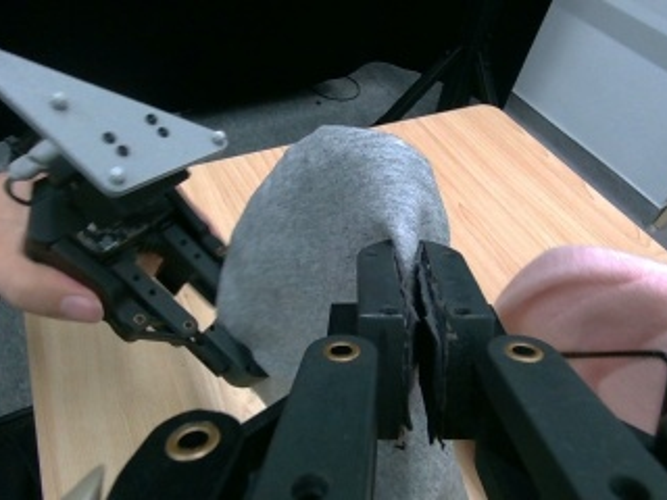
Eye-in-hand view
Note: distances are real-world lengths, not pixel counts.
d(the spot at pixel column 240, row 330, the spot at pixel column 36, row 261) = 99 millimetres
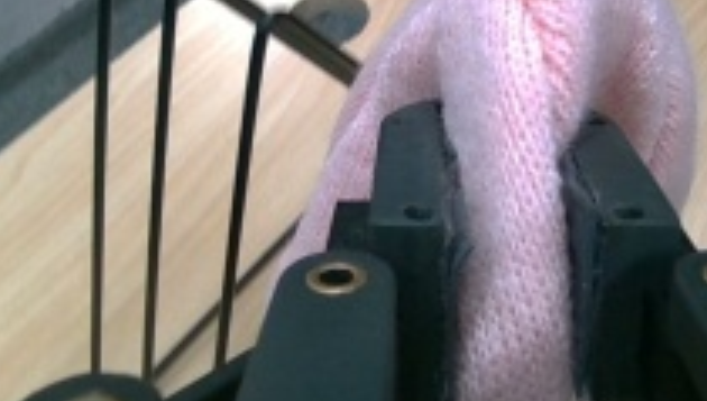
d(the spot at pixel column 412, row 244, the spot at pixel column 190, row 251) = 280 millimetres
